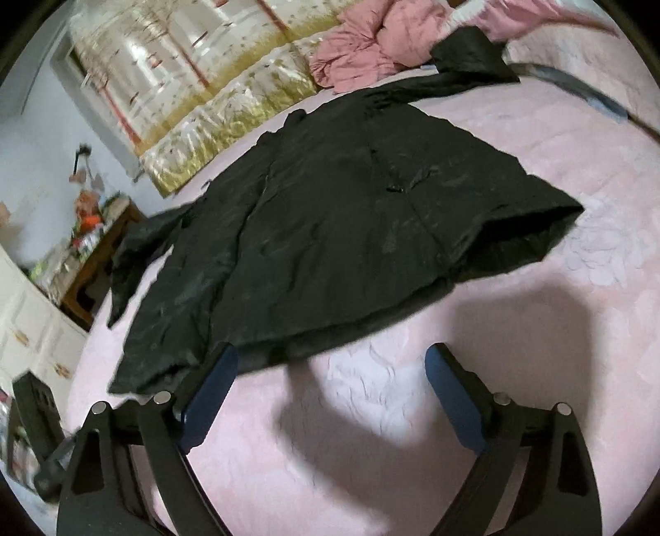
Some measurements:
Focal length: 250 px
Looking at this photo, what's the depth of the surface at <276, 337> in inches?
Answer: ~5.8 inches.
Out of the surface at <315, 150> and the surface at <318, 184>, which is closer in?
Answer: The surface at <318, 184>.
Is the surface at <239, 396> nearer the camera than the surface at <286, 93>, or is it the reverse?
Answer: The surface at <239, 396>.
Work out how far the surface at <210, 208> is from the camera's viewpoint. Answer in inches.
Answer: ~20.5 inches.
